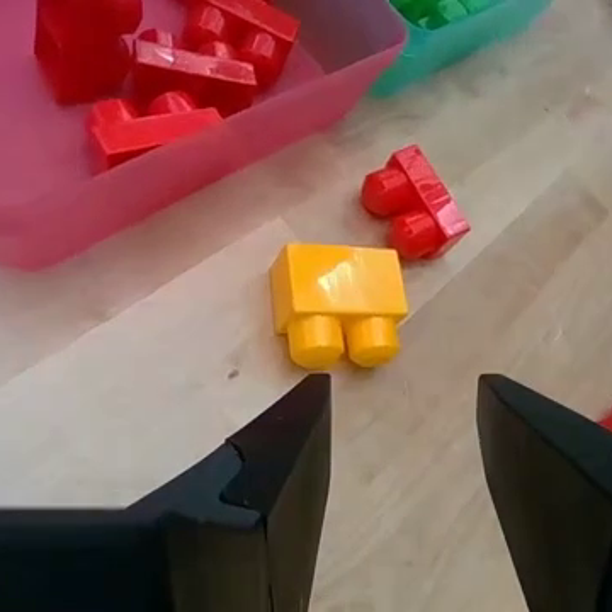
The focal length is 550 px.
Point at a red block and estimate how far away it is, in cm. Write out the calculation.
Pixel: (407, 194)
Opposite edges: (384, 166), (444, 251)
Span in pixels = √((444 − 384)² + (251 − 166)²) = 104 px
Actual span ≈ 6.3 cm
Distance = focal length × actual span / span in pixels = 550 × 6.3 / 104 = 33.3 cm
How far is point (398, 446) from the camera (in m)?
0.294
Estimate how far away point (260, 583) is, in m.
0.063
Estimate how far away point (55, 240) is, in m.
0.232
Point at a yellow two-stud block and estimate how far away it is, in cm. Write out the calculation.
Pixel: (339, 288)
Opposite edges: (274, 306), (407, 306)
Span in pixels = 407 − 274 = 133 px
Actual span ≈ 6.9 cm
Distance = focal length × actual span / span in pixels = 550 × 6.9 / 133 = 28.5 cm
